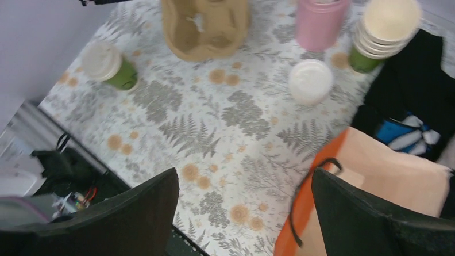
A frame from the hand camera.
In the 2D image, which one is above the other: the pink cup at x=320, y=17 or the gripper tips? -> the pink cup at x=320, y=17
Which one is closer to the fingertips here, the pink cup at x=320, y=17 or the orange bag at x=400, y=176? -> orange bag
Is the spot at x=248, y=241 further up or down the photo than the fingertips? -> down
